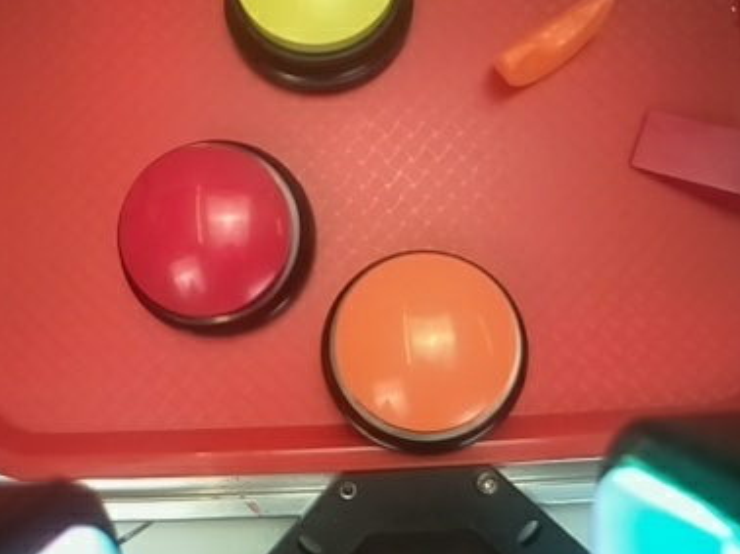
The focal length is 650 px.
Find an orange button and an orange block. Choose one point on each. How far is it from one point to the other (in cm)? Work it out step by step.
Orange button: at (421, 345), depth ≈ 25.0 cm
Orange block: at (556, 40), depth ≈ 28.6 cm
Difference across the image ≈ 14.8 cm
Depth difference = 28.6 - 25.0 = 3.6 cm
Distance = √(difference across the image² + depth difference²) = √(14.8² + 3.6²) = 15.2 cm
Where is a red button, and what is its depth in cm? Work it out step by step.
Location: (214, 231)
Edges: (118, 237), (312, 237)
Apparent span = 312 - 118 = 194 px
Actual span ≈ 8.0 cm
Distance = focal length × actual span / apparent span = 650 × 8.0 / 194 = 26.8 cm
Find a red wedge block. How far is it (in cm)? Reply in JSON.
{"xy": [715, 157], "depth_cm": 28.7}
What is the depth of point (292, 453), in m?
0.274
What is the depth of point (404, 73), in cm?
30.4
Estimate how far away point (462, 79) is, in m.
0.304
